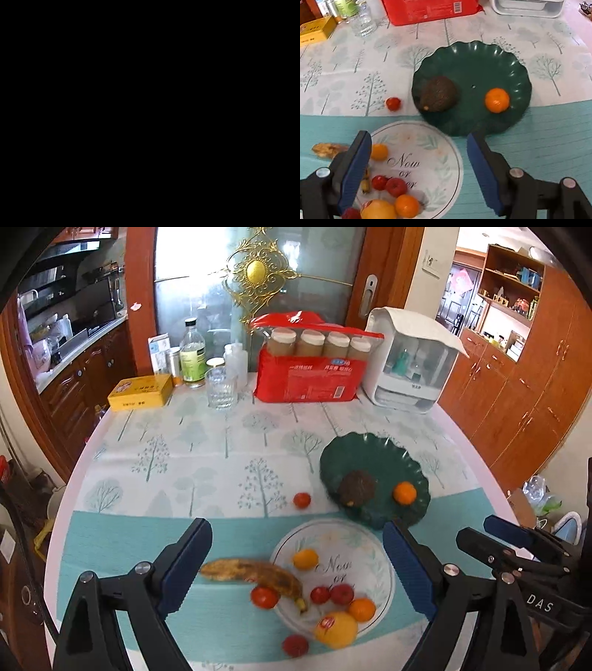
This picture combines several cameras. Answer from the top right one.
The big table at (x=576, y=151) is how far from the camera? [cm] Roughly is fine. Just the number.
25
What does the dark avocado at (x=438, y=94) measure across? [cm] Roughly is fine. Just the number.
7
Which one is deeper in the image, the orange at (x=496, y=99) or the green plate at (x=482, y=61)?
green plate
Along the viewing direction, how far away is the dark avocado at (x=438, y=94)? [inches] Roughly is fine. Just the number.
13
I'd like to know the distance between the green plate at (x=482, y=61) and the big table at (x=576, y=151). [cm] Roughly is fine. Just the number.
28
